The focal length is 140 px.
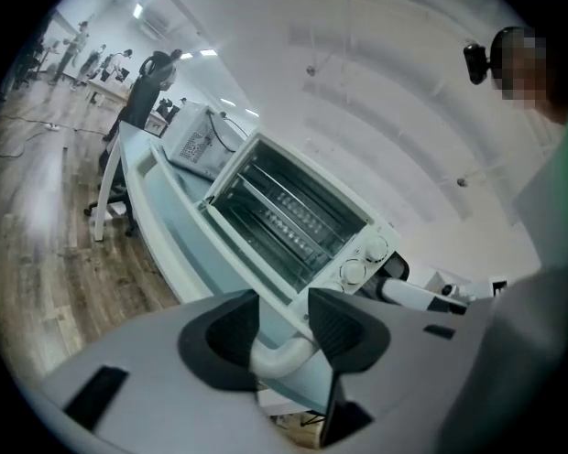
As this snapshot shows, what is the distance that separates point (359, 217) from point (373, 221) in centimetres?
2.8

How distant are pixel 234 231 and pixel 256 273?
0.372ft

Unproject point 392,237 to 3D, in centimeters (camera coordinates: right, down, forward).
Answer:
(21.2, 2.2, 23.0)

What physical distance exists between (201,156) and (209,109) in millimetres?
178

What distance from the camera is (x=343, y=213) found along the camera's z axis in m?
0.28

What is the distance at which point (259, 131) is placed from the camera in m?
0.29

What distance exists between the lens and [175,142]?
14.86 inches

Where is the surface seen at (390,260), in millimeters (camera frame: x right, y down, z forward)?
(684, 219, 752)

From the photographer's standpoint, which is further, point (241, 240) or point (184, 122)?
point (184, 122)

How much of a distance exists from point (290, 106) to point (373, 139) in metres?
2.39

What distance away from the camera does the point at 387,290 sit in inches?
4.54

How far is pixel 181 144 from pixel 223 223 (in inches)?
14.03

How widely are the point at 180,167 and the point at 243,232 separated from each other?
1.298ft

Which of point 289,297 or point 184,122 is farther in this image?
point 184,122

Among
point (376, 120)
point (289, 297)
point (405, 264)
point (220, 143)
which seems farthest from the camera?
point (376, 120)

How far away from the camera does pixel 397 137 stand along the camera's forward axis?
2.24 metres

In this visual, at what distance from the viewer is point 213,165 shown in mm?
513

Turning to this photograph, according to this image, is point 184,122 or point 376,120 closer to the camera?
point 184,122

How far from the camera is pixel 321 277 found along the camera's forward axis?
268 millimetres

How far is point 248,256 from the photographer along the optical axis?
31.2 cm

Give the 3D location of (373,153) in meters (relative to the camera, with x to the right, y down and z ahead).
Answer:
(2.552, -2.085, 3.248)

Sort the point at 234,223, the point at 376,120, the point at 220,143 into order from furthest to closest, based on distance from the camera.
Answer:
the point at 376,120 → the point at 220,143 → the point at 234,223

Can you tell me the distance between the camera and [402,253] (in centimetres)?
425.3
